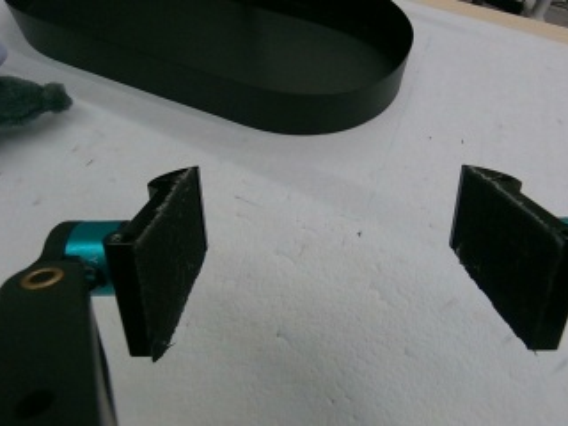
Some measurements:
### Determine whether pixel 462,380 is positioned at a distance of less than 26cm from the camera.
yes

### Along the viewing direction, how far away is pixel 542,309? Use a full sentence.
The distance between the lens and pixel 542,309 is 7.5cm.

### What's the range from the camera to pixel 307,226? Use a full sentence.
Along the camera's viewing axis, pixel 307,226 is 19.2cm out.

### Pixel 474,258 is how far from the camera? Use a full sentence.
Seen from the camera, pixel 474,258 lies at a depth of 9.8cm.

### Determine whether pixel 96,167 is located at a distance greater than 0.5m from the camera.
no

